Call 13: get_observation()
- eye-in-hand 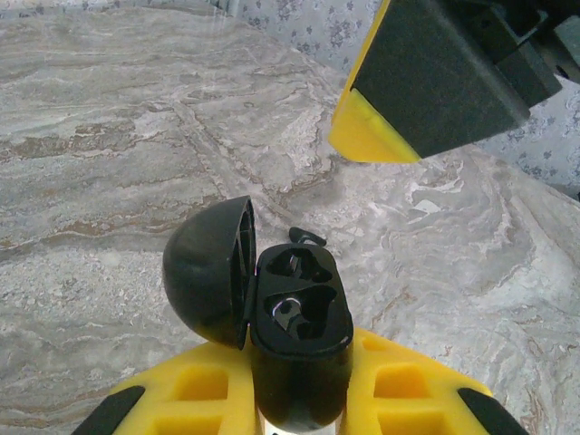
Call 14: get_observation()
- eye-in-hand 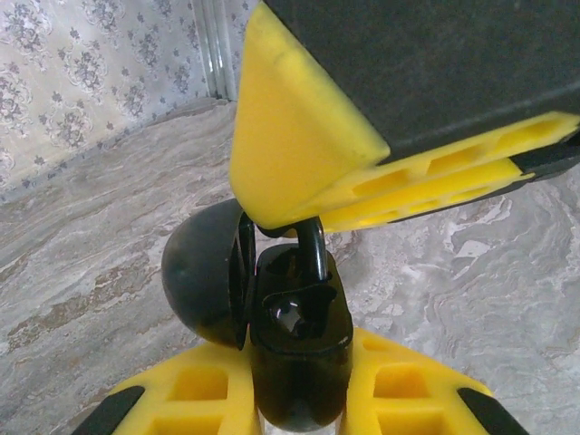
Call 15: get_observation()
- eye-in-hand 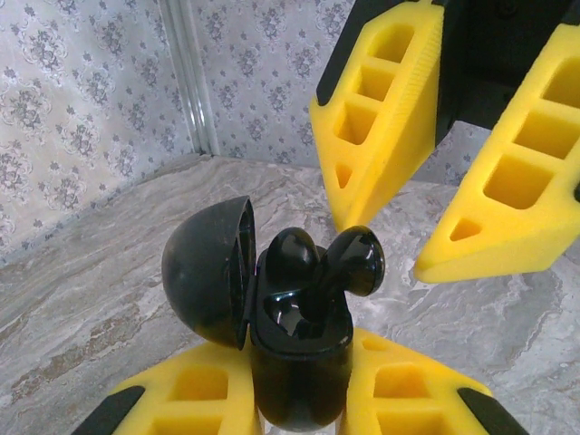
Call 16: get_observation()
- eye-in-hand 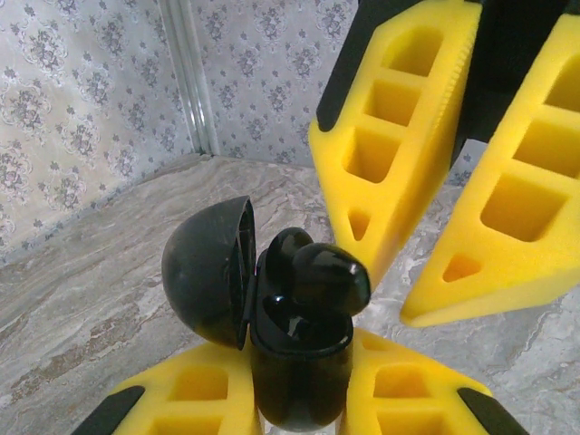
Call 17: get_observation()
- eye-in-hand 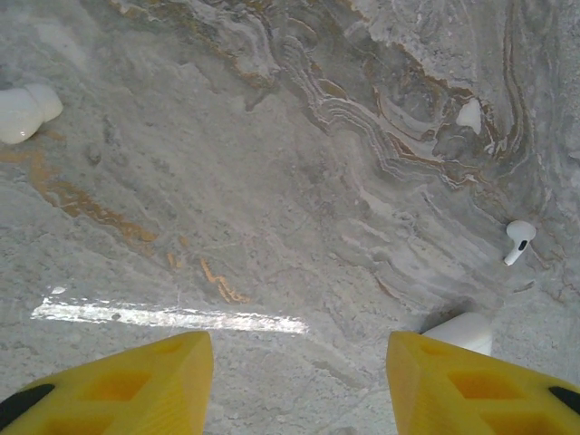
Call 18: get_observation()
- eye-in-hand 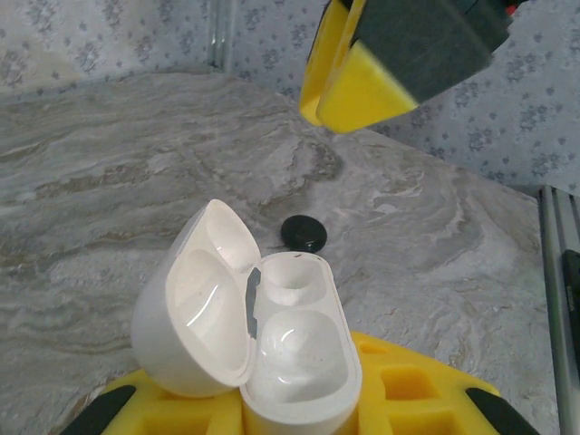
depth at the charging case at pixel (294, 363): 6 centimeters
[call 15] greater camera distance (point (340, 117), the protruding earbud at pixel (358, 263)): Point (340, 117)
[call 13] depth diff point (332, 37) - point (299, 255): 55 centimeters
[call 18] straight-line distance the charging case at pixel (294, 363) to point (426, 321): 31 centimeters
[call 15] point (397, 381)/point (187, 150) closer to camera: Point (397, 381)
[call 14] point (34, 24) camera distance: 42 centimeters
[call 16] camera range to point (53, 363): 32 centimeters
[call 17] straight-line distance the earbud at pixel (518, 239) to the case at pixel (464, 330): 8 centimeters
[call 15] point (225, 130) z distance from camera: 77 centimeters
